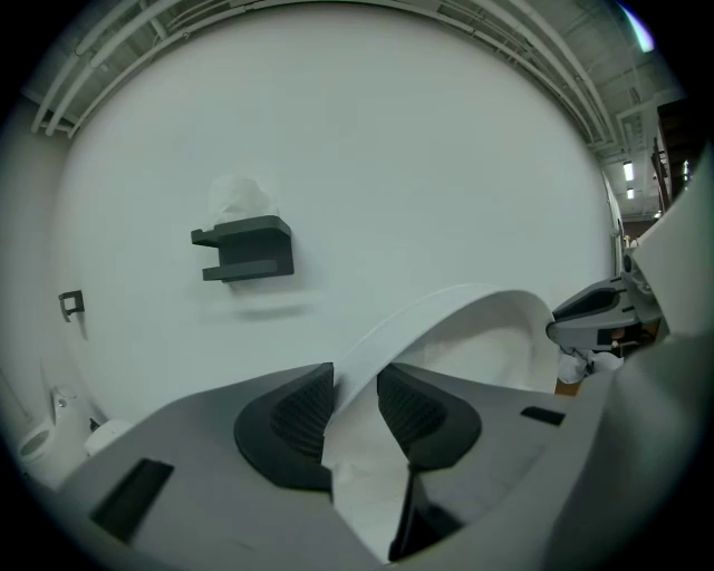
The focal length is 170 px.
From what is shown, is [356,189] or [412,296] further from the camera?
[412,296]

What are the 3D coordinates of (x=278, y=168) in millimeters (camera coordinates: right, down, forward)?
(-170, -246, 306)

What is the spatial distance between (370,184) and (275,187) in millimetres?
207

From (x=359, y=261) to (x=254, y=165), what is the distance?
0.323 metres

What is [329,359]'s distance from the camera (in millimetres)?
360

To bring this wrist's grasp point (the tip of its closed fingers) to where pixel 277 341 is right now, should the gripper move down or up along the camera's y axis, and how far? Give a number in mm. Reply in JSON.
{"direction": "down", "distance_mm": 80}

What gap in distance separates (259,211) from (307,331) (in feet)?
0.862

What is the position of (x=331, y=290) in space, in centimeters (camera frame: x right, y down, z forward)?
(-5.2, 1.8, 34.7)

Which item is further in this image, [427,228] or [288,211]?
[427,228]

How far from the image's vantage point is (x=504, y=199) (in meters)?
0.391

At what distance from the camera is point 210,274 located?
0.237 metres

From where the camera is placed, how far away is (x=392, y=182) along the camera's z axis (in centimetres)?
34.2

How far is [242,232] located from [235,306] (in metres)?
0.179

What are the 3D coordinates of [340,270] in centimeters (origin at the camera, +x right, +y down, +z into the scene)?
(-3.3, -2.4, 34.5)

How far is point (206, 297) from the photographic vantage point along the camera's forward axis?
12.14 inches

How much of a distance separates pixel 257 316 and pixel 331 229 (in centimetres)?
24.6

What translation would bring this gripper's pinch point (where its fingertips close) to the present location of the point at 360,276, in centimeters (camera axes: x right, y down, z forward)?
(0.1, -6.6, 24.2)

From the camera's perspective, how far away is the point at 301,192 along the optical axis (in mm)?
319

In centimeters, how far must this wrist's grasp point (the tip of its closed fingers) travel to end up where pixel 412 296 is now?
28.9

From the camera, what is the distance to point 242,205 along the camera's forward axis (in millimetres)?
241

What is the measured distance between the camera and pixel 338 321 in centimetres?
35.5

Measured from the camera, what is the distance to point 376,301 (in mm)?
362

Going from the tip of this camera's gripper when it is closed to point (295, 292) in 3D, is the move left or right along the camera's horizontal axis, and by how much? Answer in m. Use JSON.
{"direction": "left", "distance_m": 0.136}

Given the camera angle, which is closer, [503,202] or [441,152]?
[441,152]

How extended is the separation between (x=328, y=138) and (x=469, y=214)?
39.4 centimetres
